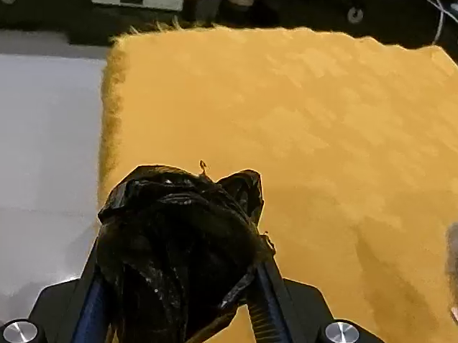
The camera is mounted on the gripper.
The plastic bag @ (182, 247) width?
[A] 3.9cm
[B] 2.2cm
[C] 6.9cm
[A] 3.9cm
From the camera, how far is the yellow cloth?
[A] 64.3cm
[B] 43.4cm
[B] 43.4cm
How far does the plastic bag @ (182, 247) lie from the point of view of this shot?
[A] 24.2cm
[B] 37.7cm
[C] 10.0cm
[D] 15.5cm
[C] 10.0cm
